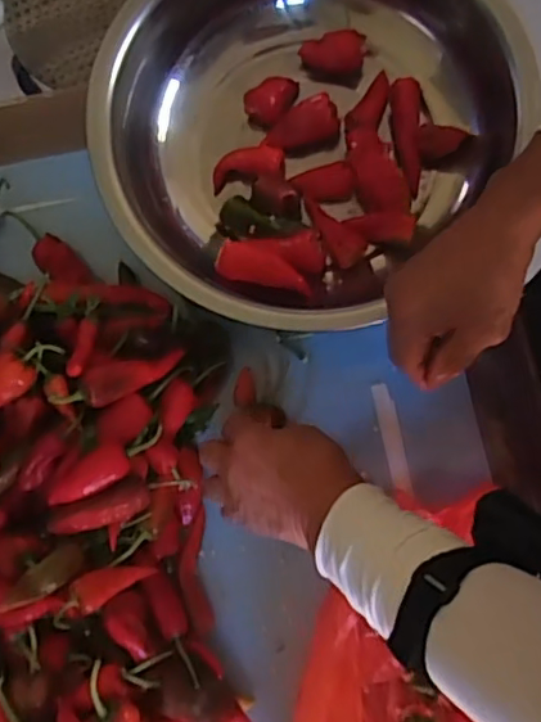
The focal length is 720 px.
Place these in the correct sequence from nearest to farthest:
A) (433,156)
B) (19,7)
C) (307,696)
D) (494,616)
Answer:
1. (494,616)
2. (307,696)
3. (433,156)
4. (19,7)

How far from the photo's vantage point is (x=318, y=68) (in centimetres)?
66.0

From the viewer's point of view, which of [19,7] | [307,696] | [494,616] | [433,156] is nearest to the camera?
[494,616]

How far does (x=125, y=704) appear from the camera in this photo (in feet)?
1.763

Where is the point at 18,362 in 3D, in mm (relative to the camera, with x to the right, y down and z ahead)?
(-189, -2, 551)

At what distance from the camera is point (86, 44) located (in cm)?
97.3

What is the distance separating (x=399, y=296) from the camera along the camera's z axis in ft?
1.499

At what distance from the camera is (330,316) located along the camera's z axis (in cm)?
54.2

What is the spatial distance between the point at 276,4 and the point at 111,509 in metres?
0.455

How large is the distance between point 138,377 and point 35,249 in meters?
0.163

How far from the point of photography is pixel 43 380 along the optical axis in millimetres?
574

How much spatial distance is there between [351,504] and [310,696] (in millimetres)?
167

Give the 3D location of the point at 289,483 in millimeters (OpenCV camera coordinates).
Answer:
(14, 82, 508)

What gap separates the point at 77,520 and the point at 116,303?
175mm

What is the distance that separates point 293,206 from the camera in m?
0.630

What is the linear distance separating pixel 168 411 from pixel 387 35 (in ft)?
1.300

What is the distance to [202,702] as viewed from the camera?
0.551 metres

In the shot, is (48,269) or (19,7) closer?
(48,269)

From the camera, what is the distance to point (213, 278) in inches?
24.28

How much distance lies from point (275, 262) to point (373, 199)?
0.104m

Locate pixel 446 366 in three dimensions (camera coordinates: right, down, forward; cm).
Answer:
(11.6, 0.2, 46.9)
